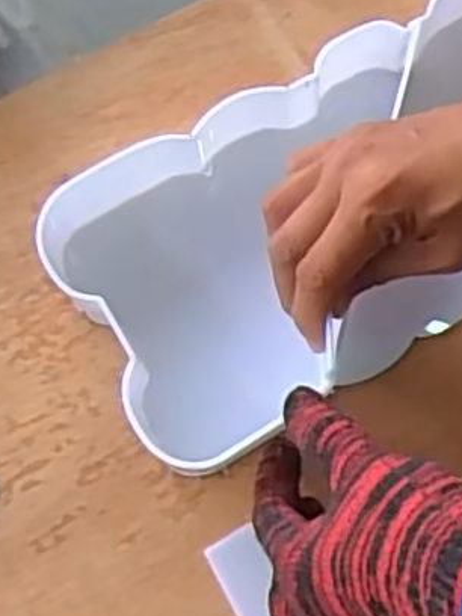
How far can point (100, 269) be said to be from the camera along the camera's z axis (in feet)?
1.740

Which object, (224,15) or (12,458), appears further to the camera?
(224,15)

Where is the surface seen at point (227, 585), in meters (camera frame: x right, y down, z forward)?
(-0.001, 0.135, 0.484)

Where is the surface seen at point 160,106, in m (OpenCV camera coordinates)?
(-0.040, -0.117, 0.552)

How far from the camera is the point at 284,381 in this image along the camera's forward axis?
1.700 feet

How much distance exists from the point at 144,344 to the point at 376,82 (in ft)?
0.659

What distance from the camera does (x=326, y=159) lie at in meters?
0.442

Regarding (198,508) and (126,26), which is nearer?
(198,508)

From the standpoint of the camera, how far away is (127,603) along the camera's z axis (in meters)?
0.491

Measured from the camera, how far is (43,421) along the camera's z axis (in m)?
0.512

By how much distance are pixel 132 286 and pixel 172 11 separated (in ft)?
0.584

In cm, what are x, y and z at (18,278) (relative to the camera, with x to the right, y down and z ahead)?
(-11.4, -1.7, 52.9)

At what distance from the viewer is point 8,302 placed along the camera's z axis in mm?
527

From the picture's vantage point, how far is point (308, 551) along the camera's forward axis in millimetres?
406

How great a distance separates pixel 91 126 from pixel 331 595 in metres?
0.294

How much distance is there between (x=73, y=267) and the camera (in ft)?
1.731

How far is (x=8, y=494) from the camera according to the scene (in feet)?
1.656

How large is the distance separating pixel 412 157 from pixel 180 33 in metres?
0.208

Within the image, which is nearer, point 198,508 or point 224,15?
point 198,508

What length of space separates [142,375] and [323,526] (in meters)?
0.146

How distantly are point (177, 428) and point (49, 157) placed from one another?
0.561 ft
